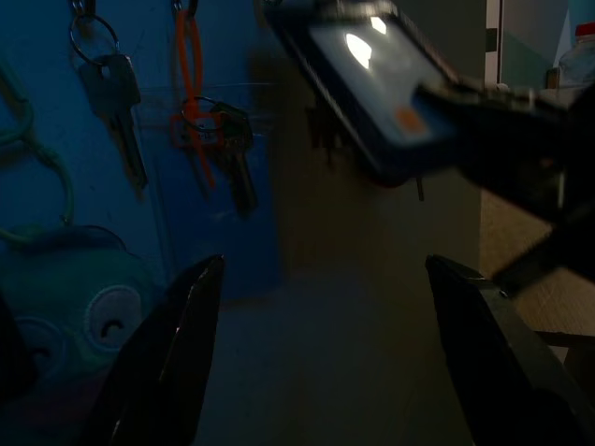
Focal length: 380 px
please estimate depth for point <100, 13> 156 mm
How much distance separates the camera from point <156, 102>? 176 mm
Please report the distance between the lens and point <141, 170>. 178 mm
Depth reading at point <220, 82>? 193 mm
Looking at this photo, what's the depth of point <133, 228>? 180 mm
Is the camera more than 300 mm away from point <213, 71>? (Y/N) N
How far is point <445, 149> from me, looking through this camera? 154 mm
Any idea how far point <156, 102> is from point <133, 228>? 61 mm
